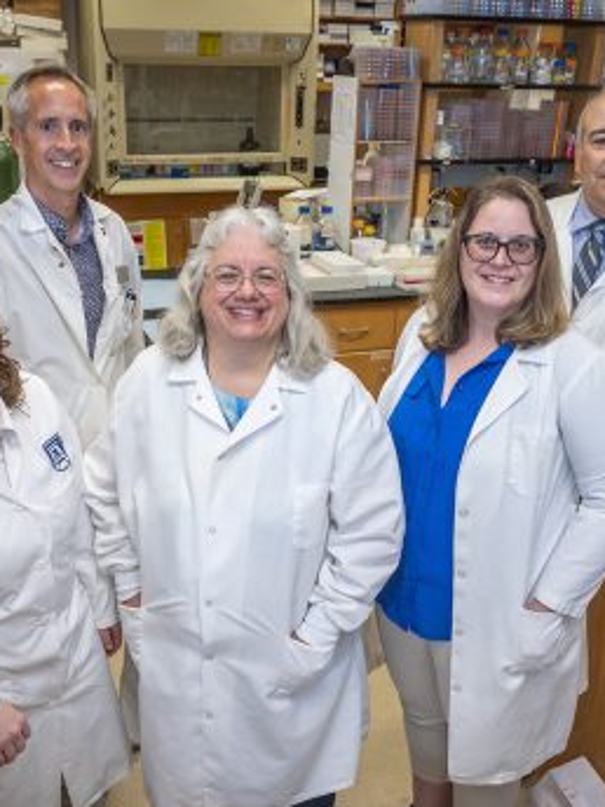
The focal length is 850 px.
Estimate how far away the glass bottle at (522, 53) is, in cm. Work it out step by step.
Edge pixels: (523, 29), (523, 84)
True size ≈ 23.7 cm
Size in pixels = 84 - 29 = 55 px
Distance from the camera = focal length * true size / size in pixels = 850 * 23.7 / 55 = 366.3 cm
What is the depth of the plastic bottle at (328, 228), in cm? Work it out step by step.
Edge pixels: (320, 206), (330, 251)
True size ≈ 21.0 cm
Size in pixels = sqrt((330 - 320)^2 + (251 - 206)^2) = 46 px
Distance from the camera = focal length * true size / size in pixels = 850 * 21.0 / 46 = 388.0 cm
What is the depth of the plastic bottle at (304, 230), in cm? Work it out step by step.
Edge pixels: (305, 204), (307, 254)
True size ≈ 22.2 cm
Size in pixels = sqrt((307 - 305)^2 + (254 - 204)^2) = 50 px
Distance from the camera = focal length * true size / size in pixels = 850 * 22.2 / 50 = 377.4 cm
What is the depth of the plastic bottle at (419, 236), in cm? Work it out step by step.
Edge pixels: (415, 217), (423, 254)
True size ≈ 16.6 cm
Size in pixels = sqrt((423 - 415)^2 + (254 - 217)^2) = 38 px
Distance from the camera = focal length * true size / size in pixels = 850 * 16.6 / 38 = 371.3 cm
